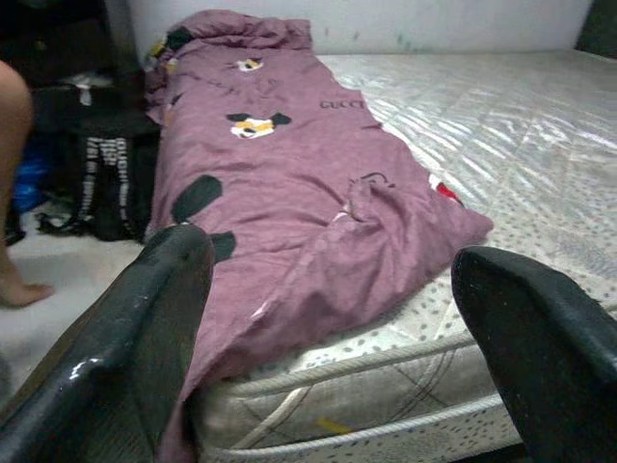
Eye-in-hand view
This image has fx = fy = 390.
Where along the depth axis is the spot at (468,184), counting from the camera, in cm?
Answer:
Close to 65.6 centimeters.
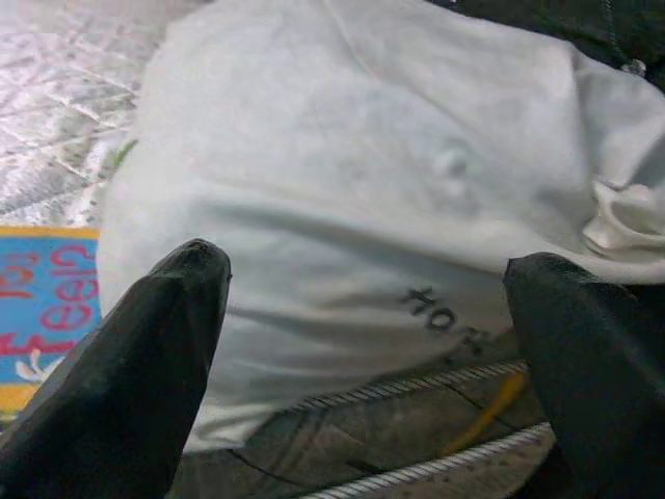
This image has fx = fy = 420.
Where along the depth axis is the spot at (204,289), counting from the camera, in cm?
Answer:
Close to 8.1 centimeters.
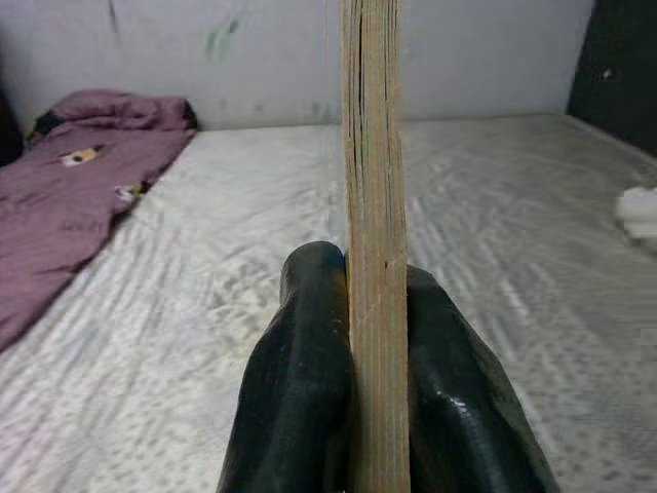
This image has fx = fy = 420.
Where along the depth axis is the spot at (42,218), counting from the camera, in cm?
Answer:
Close to 86.0 centimeters.
